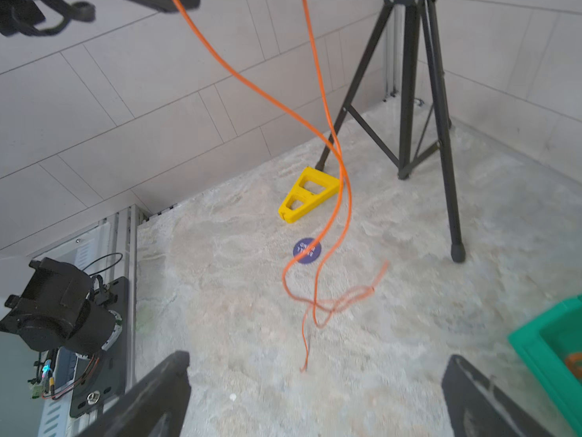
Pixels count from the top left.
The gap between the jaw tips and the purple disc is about 374 mm.
